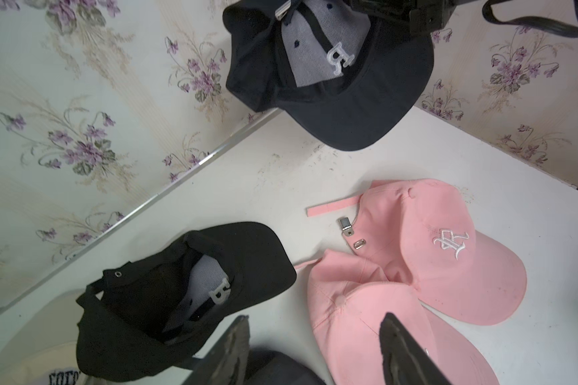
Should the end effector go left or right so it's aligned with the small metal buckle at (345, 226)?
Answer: right
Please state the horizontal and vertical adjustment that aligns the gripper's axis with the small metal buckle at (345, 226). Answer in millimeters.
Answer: right: 55 mm, down: 144 mm
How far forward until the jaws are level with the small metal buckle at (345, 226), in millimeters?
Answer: 288 mm
